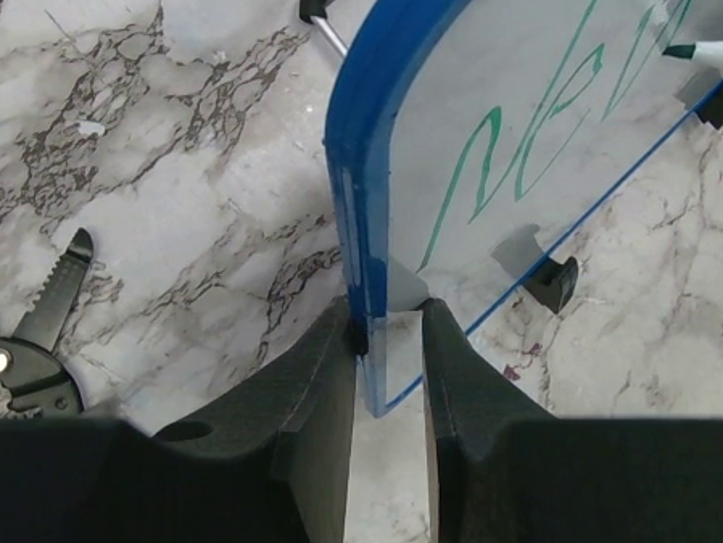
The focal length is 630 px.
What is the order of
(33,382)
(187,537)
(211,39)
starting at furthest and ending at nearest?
(211,39) > (33,382) > (187,537)

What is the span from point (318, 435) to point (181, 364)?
0.155 meters

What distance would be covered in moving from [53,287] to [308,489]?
170 millimetres

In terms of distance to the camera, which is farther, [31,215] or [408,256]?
[31,215]

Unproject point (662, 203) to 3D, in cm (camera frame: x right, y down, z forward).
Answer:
(15.4, -3.4, 31.0)

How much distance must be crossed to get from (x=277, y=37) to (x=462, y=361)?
0.630 ft

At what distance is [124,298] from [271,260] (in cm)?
5.3

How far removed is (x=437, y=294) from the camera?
0.485ft

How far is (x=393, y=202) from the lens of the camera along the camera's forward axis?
3.14 inches

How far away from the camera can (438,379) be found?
0.096 meters

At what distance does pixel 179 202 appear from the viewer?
0.239m

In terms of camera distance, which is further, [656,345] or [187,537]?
[656,345]

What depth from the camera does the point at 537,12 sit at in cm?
7.1

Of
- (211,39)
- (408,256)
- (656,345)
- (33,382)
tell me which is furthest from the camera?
(656,345)

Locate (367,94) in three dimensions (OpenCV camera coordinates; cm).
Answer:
(0.1, -1.6, 5.8)

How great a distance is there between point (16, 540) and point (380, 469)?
0.776 feet

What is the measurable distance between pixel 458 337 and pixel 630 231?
0.222 meters

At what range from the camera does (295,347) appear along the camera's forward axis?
11.4 cm

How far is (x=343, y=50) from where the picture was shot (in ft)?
0.848

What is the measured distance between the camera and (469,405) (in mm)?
85

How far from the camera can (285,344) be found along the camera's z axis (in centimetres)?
24.9

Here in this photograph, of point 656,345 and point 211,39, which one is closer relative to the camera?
point 211,39

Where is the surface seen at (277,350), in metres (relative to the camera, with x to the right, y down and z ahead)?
(-0.032, 0.030, 0.248)
